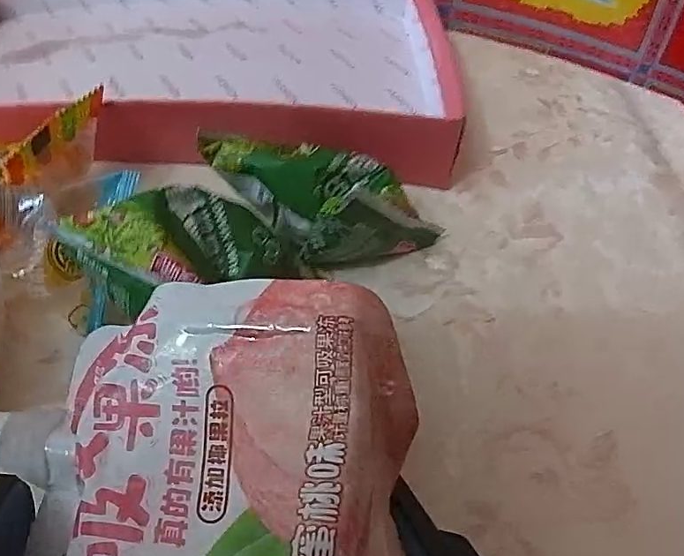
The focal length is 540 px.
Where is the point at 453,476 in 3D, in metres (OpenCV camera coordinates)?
(0.031, 0.049, 0.132)

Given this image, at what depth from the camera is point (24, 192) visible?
5.45 inches

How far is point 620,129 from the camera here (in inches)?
10.07

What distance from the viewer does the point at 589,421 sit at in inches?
5.76

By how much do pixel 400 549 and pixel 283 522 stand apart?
23mm

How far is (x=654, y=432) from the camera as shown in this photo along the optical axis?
0.479ft

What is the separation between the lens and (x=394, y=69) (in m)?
0.26

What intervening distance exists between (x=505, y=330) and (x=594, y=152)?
0.413ft

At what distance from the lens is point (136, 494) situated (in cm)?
8.1

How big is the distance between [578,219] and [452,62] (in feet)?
0.26

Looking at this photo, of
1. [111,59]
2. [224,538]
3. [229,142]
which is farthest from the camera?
[111,59]

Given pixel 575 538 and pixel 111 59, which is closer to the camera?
pixel 575 538

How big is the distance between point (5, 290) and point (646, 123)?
0.32 m

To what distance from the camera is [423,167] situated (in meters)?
0.20

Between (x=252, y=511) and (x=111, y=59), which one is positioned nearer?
(x=252, y=511)

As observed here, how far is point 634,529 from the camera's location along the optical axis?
12.6cm

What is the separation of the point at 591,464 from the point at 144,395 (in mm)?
123

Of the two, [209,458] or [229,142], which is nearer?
[209,458]

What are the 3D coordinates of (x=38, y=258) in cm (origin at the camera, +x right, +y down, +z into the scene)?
(-8.2, -0.7, 13.2)

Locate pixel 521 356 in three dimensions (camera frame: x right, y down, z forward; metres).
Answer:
(0.056, 0.022, 0.159)

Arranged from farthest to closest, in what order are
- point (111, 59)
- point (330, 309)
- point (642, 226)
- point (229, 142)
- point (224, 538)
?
point (111, 59)
point (642, 226)
point (229, 142)
point (330, 309)
point (224, 538)

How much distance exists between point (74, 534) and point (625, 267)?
0.649 ft

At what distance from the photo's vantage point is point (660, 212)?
214mm
